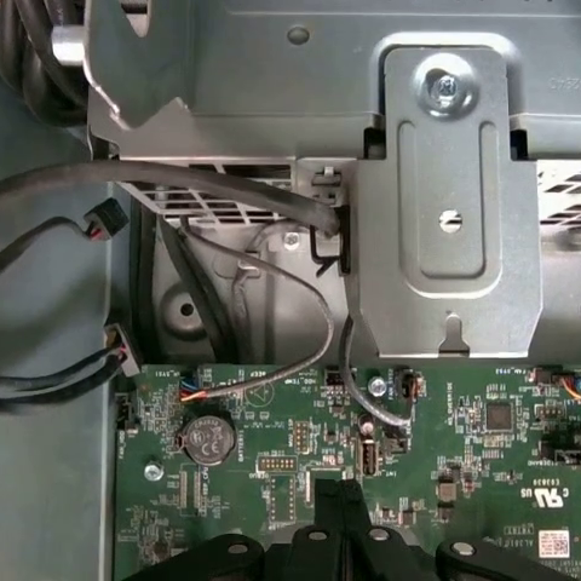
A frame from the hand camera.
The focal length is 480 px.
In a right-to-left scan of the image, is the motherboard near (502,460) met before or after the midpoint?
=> before
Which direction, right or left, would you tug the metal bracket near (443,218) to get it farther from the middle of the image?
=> right
